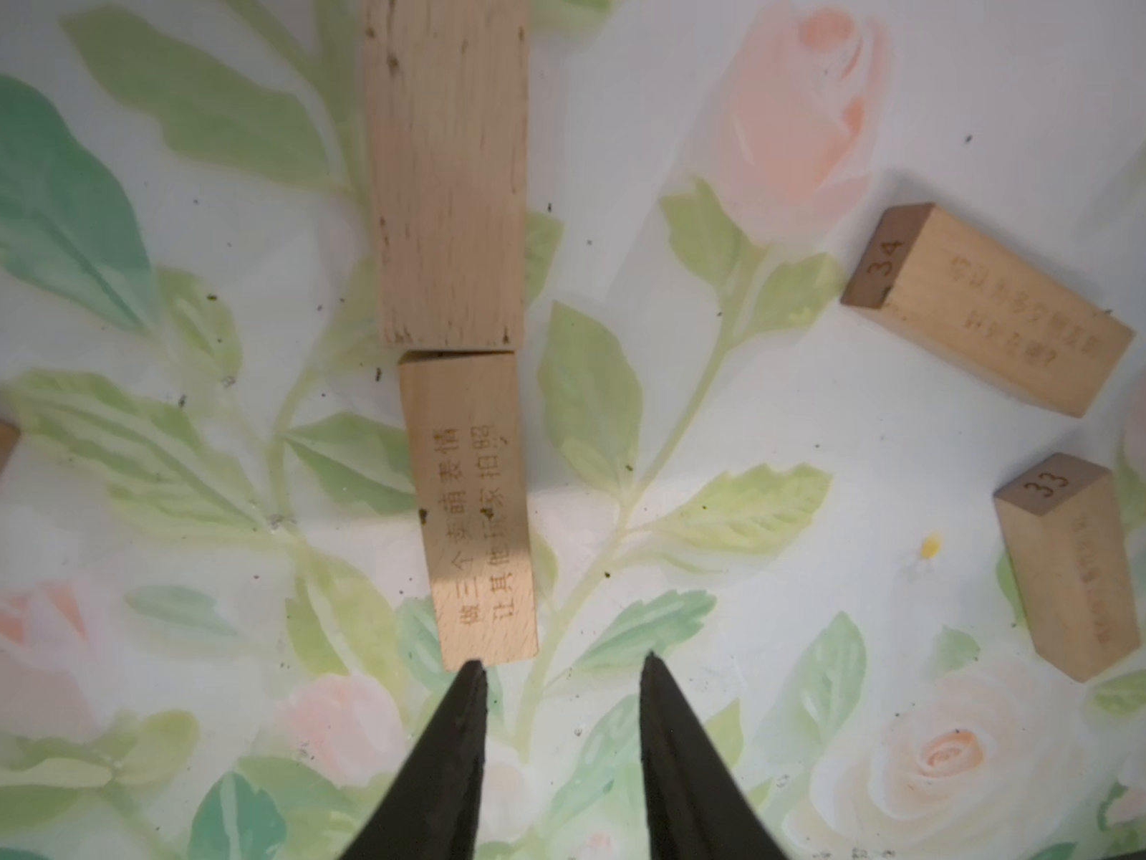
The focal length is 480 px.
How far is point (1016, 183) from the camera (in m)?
0.127
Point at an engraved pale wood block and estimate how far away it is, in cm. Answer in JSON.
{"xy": [446, 55], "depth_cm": 8.6}
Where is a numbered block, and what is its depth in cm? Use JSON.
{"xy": [460, 392], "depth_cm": 10.3}
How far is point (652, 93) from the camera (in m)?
0.106
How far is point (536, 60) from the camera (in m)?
0.101
